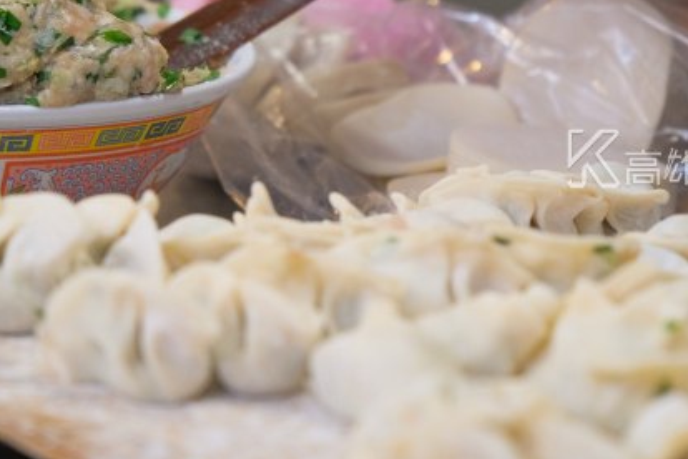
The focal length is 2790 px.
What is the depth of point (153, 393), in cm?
83.0
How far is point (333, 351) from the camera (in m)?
0.817
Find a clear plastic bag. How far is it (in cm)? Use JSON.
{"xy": [597, 93], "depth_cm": 117.2}
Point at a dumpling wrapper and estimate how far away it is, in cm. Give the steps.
Pixel: (414, 127)
Opposite edges: (334, 153), (507, 98)
Apparent size = sqrt((507 - 334)**2 + (153 - 98)**2) = 182 px
Actual size ~ 7.5 cm
Distance = focal length * actual size / apparent size = 2790 * 7.5 / 182 = 115.0 cm
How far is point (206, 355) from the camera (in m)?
0.830
